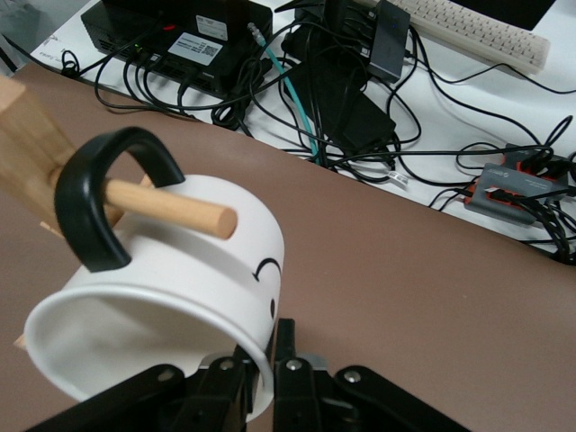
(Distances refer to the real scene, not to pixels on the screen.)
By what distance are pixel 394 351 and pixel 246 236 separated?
329 mm

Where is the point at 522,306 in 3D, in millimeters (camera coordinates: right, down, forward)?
(296, 111, 442)

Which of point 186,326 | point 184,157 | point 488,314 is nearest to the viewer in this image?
point 186,326

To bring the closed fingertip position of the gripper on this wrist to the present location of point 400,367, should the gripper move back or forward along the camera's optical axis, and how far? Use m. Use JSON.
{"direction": "forward", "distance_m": 0.236}

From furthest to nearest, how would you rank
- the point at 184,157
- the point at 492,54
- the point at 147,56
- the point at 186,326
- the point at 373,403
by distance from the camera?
1. the point at 492,54
2. the point at 147,56
3. the point at 184,157
4. the point at 186,326
5. the point at 373,403

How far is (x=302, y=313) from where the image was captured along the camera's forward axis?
419 millimetres

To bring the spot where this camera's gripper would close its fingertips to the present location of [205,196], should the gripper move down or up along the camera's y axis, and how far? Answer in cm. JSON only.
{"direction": "up", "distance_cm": 7.3}

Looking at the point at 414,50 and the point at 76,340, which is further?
the point at 414,50

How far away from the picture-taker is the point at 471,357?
41.0cm

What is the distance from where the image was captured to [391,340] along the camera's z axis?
0.413 metres

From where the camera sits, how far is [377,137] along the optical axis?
0.517 meters

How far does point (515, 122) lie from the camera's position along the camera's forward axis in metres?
0.585

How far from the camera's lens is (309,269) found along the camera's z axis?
443mm

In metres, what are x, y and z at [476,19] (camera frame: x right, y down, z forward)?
(0.359, -0.387, 0.667)

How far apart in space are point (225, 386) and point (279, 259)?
0.067 m

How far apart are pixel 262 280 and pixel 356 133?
418 mm

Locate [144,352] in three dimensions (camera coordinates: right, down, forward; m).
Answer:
(-0.073, 0.066, 0.173)

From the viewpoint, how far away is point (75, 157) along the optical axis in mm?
117

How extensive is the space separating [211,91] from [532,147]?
1.620 feet

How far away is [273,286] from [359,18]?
1.938ft

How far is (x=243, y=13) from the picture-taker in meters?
0.538

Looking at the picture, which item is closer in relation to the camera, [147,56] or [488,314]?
[488,314]

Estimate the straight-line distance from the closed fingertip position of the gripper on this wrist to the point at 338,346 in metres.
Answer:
0.265

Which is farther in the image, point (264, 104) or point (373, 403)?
point (264, 104)

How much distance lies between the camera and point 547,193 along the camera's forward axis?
0.473m

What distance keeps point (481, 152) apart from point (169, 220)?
54.7 cm

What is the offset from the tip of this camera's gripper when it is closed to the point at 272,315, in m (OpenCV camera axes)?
(0.003, -0.023, -0.022)
